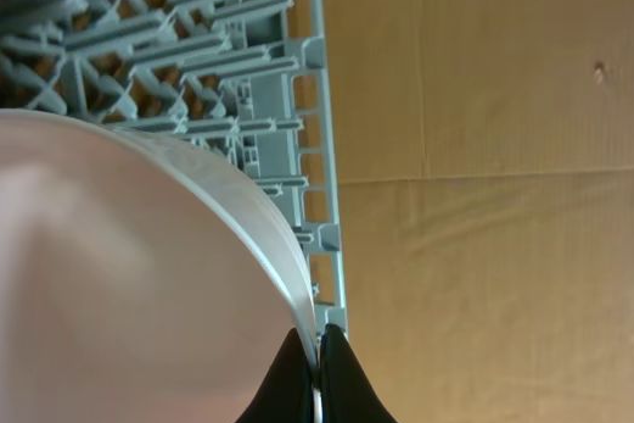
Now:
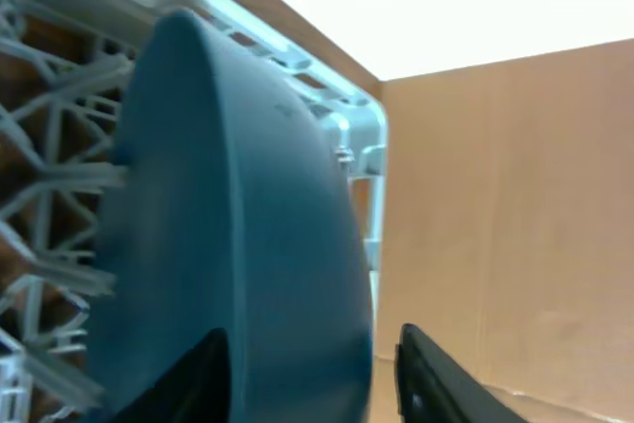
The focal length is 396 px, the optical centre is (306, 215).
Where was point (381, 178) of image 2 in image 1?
out of view
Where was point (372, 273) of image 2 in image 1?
[324, 73]
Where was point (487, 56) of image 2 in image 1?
out of view
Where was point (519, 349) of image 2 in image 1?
[456, 139]
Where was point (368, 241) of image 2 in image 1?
[314, 40]
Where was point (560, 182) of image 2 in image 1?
out of view
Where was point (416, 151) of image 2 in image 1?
out of view
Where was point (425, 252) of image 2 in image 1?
[362, 73]
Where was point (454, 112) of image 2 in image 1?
out of view
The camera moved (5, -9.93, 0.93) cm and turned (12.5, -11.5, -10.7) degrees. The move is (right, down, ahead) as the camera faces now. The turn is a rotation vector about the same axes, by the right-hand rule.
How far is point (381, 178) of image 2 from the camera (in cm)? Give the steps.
In image 1: out of view, so can't triangulate
Depth: about 39.4 cm
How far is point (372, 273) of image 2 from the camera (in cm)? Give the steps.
In image 1: (324, 73)
Lens distortion: small
Corrected for the turn = (324, 73) rotated by (-12.5, 11.5, 10.7) degrees = (420, 174)
Shift in y = 174 - 273 = -99 px
Pixels from centre = 174 - 215 = -41 px
Depth = (focal length * move down - pixels from centre * move ahead) / shift = (396 * (-9.93) - (-41) * 0.93) / (-99) = (-3932.28 - (-38.13)) / (-99) = -3894.15 / (-99) = 39.3 cm
